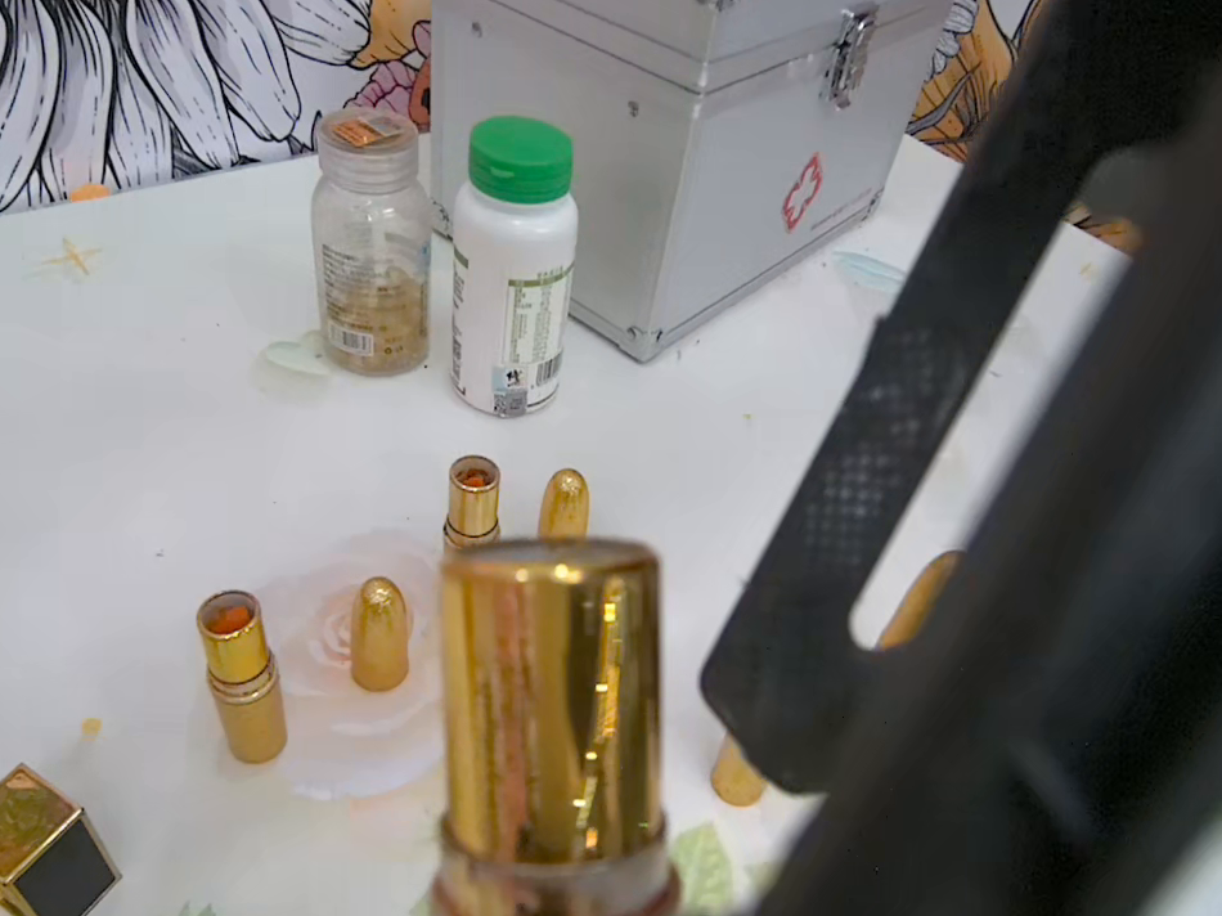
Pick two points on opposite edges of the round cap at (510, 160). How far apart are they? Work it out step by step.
Physical span ≈ 3.8 cm
Edges: (470, 160), (571, 160)
Apparent span = 571 − 470 = 101 px
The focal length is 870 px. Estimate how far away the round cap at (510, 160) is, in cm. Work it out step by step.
Depth = focal length × physical span / apparent span = 870 × 3.8 / 101 = 32.7 cm
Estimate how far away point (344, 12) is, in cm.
53.5
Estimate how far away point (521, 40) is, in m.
0.392
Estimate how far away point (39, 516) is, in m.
0.330
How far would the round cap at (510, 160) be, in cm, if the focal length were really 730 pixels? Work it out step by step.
Depth = focal length × physical span / apparent span = 730 × 3.8 / 101 = 27.5 cm
